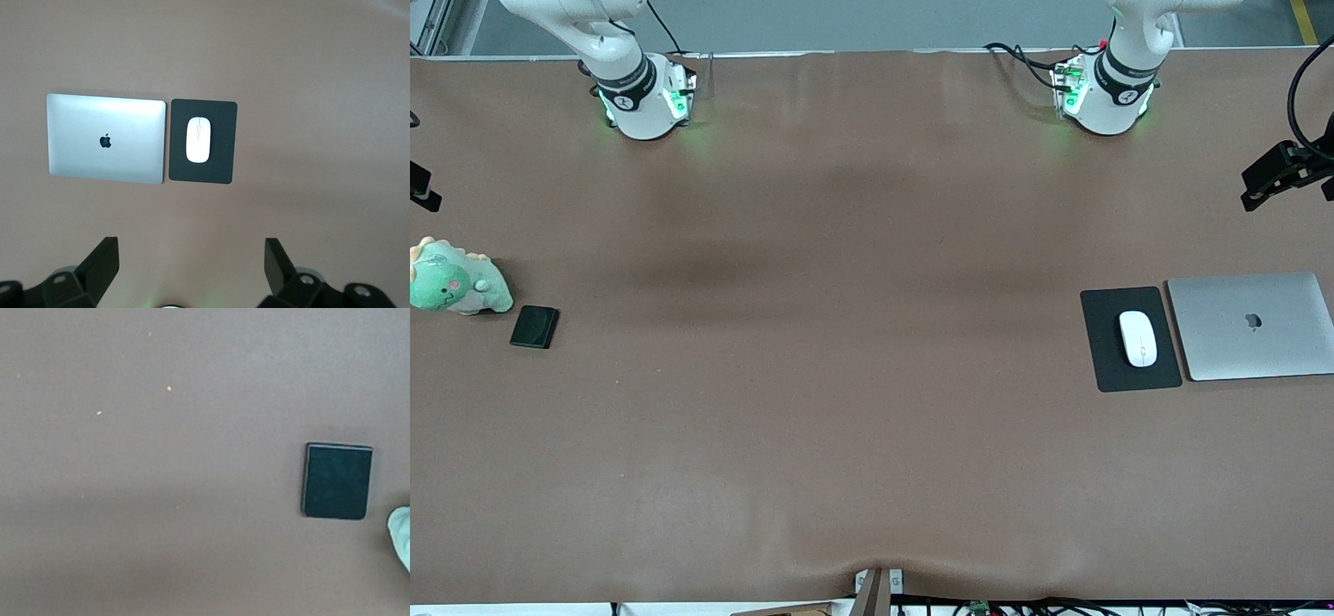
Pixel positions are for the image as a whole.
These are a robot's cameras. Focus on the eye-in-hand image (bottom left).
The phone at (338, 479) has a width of 7.5 cm.
